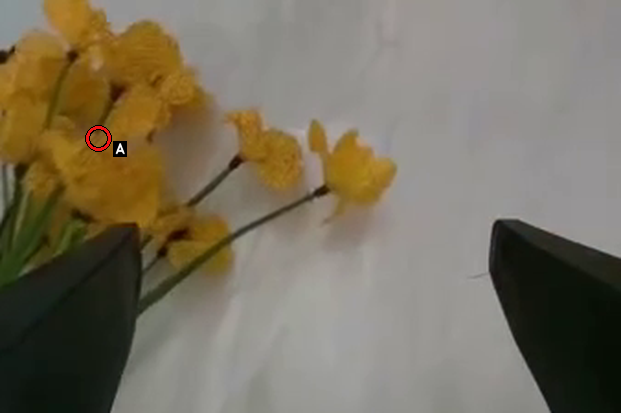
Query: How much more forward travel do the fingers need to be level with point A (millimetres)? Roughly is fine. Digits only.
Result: 52
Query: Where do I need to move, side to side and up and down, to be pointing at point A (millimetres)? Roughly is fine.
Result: left: 52 / up: 5
